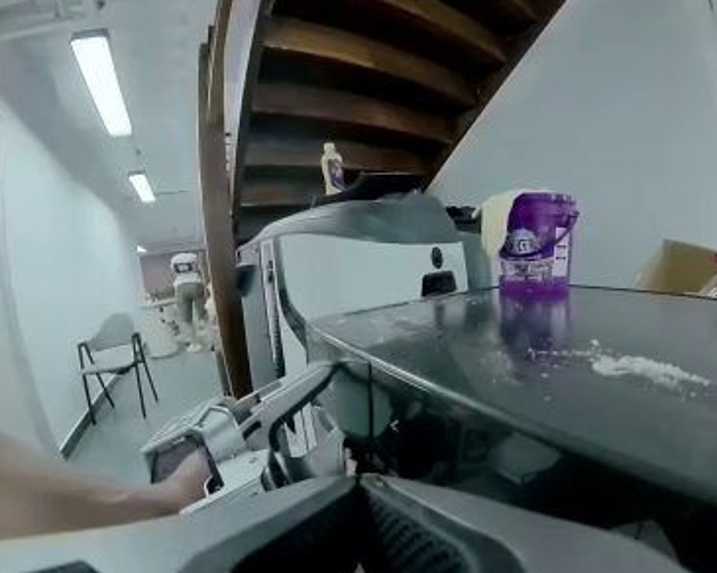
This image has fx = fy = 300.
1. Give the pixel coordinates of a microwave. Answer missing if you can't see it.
missing
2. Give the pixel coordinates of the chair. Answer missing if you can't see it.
column 118, row 365
